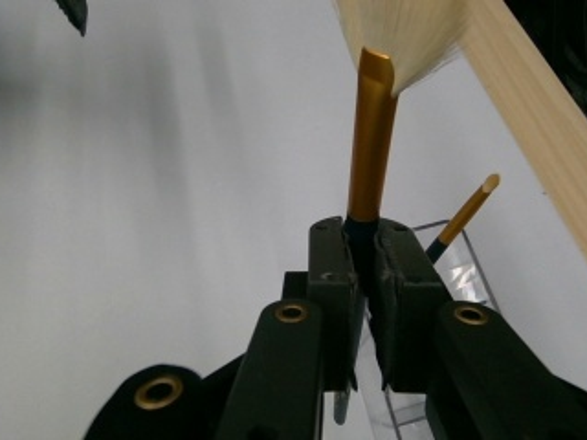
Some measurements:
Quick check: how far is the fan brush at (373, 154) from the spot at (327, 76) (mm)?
About 319 millimeters, straight-line.
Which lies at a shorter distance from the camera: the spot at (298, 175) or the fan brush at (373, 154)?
The fan brush at (373, 154), I think.
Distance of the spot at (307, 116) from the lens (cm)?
35.7 centimeters.
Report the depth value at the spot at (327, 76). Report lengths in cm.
It's 37.7 centimeters away.
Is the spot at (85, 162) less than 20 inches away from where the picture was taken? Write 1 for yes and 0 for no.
1
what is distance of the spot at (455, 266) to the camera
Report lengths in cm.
The spot at (455, 266) sits about 20.2 centimeters away.
